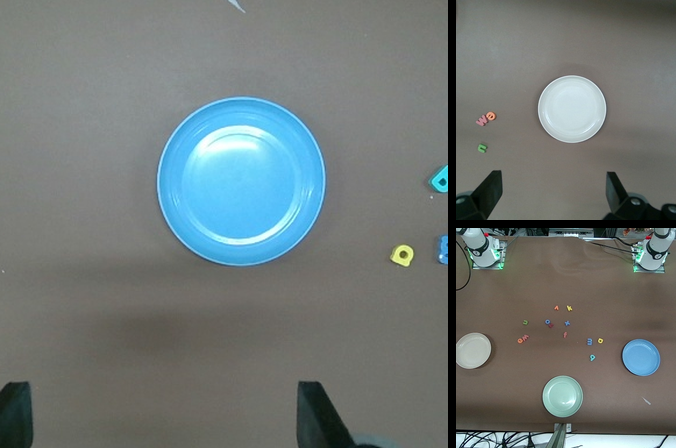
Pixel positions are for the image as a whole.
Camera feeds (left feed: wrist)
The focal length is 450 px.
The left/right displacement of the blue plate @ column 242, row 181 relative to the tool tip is 0.07 metres right.
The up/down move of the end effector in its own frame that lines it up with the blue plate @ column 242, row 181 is 0.08 metres up.
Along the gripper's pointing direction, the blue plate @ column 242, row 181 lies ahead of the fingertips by 0.39 metres.
